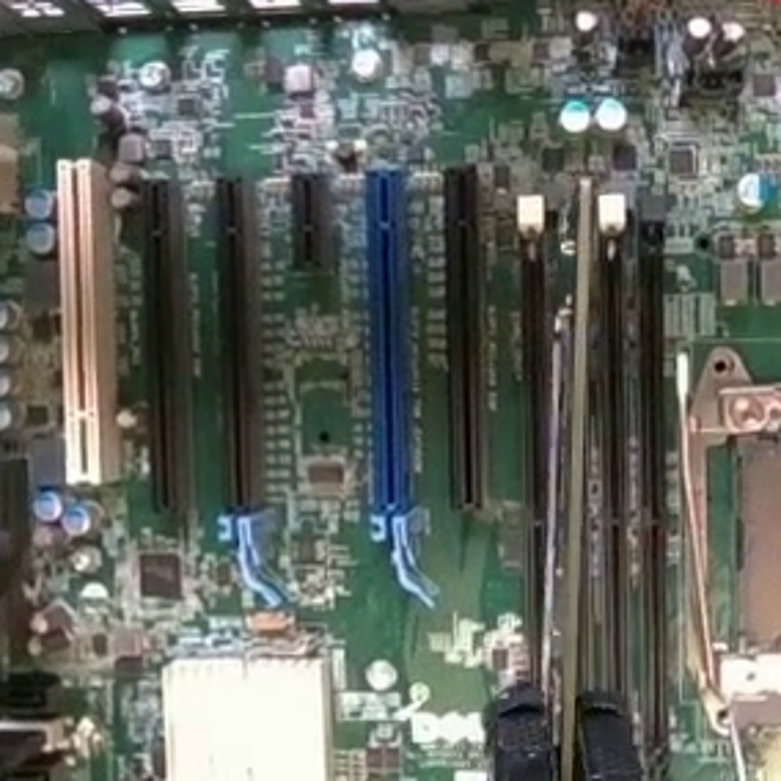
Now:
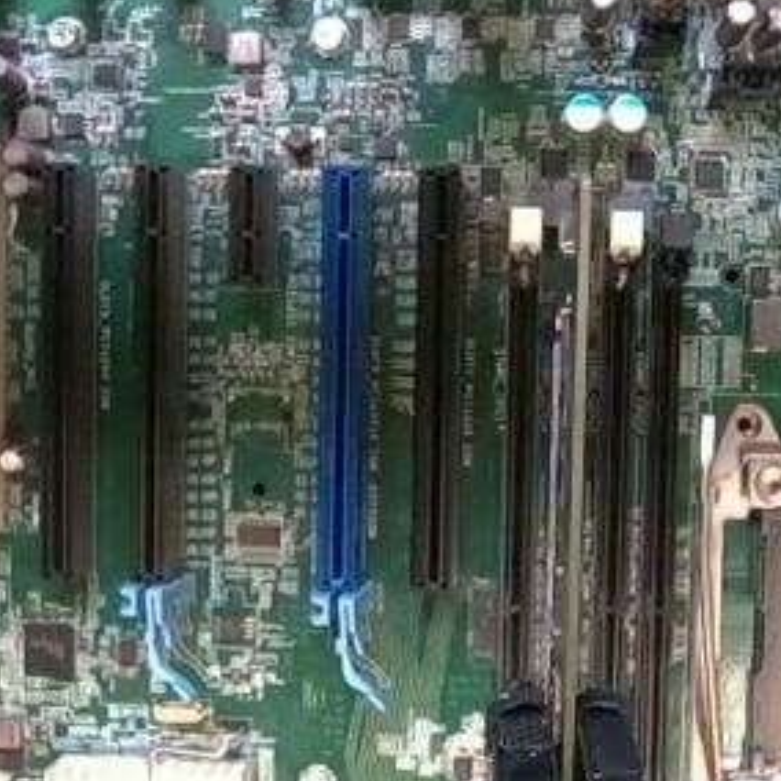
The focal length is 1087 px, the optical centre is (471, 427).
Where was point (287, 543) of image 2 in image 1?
[349, 479]
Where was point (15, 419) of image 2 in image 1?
[123, 388]
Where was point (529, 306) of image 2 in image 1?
[537, 276]
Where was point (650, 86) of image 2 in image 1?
[629, 91]
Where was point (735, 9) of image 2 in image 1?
[694, 26]
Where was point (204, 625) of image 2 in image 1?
[284, 549]
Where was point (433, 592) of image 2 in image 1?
[469, 512]
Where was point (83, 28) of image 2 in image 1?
[168, 70]
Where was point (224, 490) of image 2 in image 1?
[295, 439]
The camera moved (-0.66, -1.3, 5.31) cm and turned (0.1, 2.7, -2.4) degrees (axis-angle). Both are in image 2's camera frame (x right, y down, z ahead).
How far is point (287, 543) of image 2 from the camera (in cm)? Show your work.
Match in image 1: (349, 479)
Lens distortion: small
Without the rotation = (349, 479) rotated by (-0.1, -2.7, 2.4) degrees = (295, 475)
Disparity in y = 475 - 543 = -68 px
Pixels from centre = 475 - 427 = 48 px
Depth = (focal length · move down - pixels from centre · move ahead) / disparity = (1087 · (-1.3) - 48 · 5.31) / (-68) = (-1413.1 - 254.88) / (-68) = -1667.98 / (-68) = 24.5 cm
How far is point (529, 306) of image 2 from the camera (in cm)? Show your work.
Match in image 1: (537, 276)
Lens distortion: small
Without the rotation = (537, 276) rotated by (-0.1, -2.7, 2.4) degrees = (492, 280)
Disparity in x = 492 - 529 = -37 px
Pixels from centre = 492 - 471 = 21 px
Depth = (focal length · move right - pixels from centre · move ahead) / disparity = (1087 · (-0.66) - 21 · 5.31) / (-37) = (-717.42 - 111.51) / (-37) = -828.93 / (-37) = 22.4 cm
